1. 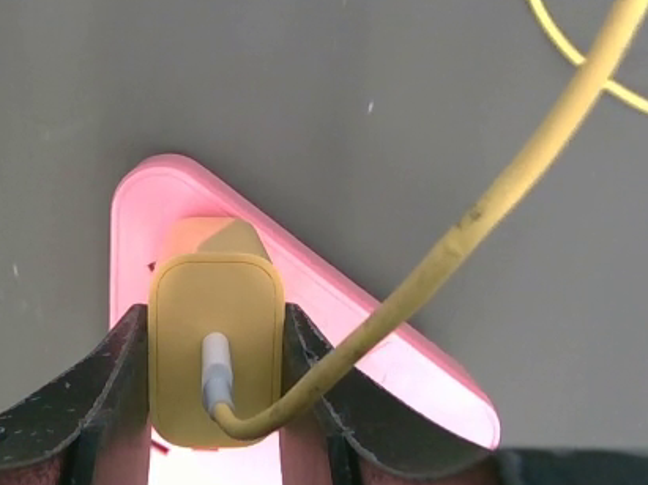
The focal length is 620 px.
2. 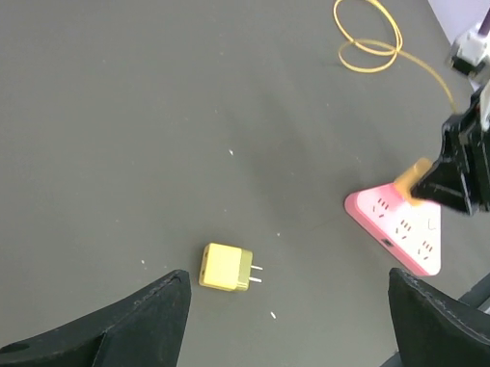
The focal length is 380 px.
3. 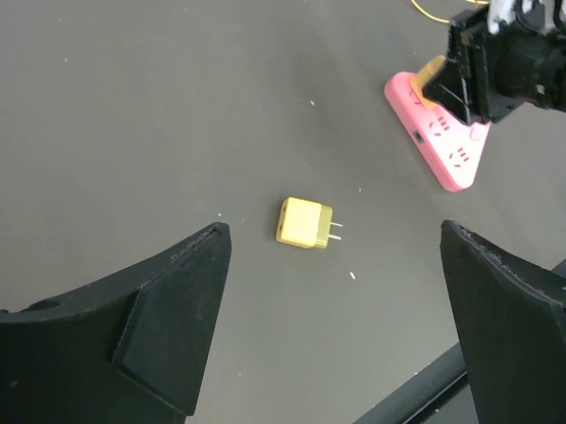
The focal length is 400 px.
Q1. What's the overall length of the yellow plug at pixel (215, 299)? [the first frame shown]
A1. 6 centimeters

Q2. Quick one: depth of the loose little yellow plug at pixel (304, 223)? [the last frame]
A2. 37 centimeters

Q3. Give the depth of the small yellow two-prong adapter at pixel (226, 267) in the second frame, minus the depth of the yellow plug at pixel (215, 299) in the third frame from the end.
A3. 24 centimeters

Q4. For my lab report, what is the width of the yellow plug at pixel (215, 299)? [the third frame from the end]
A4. 3 centimeters

